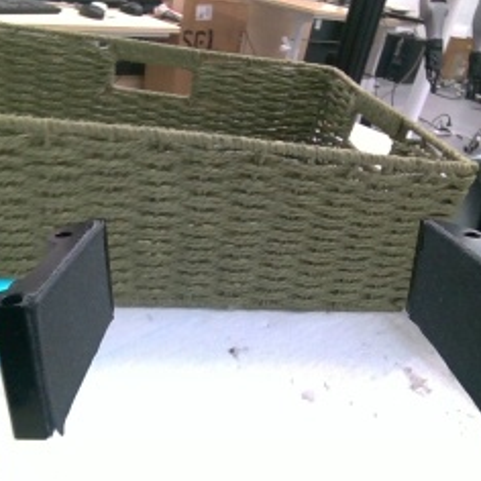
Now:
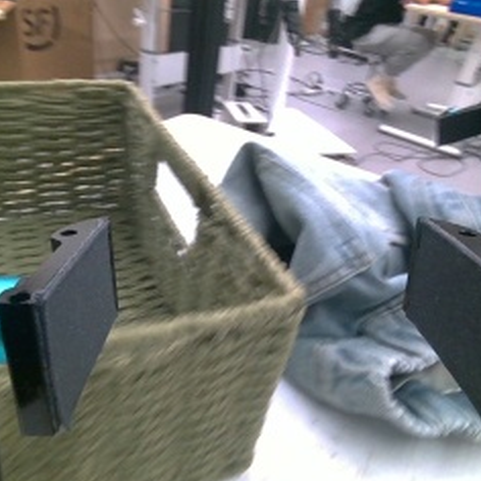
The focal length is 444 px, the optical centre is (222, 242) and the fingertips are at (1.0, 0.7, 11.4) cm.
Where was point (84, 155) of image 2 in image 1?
[290, 117]
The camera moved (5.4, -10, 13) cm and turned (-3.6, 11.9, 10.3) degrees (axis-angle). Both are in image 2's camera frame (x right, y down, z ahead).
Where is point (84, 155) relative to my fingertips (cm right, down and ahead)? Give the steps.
In image 1: (290, 117)
Lens distortion: small
Without the rotation = (290, 117) rotated by (3.6, -11.9, -10.3) degrees = (172, 85)
Parallax in x = 172 - 84 = 88 px
Pixels from centre = 172 - 222 = -50 px
Depth = (focal length × move right - pixels from centre × move ahead) / parallax = (444 × 5.4 - (-50) × 13) / 88 = (2397.6 - (-650)) / 88 = 3047.6 / 88 = 34.6 cm
Right of the camera = (x - centre x) × depth / focal length = (84 - 222) × 34.6 / 444 = -10.8 cm
Down from the camera = (y - centre y) × depth / focal length = (155 - 242) × 34.6 / 444 = -6.8 cm
From the fingertips = (right, down, depth) - fingertips = (-10.8, -6.8, 34.6) - (1.0, 0.7, 11.4) = (-11.8, -7.5, 23.2) cm
Would the fingertips close on that exact spot? no
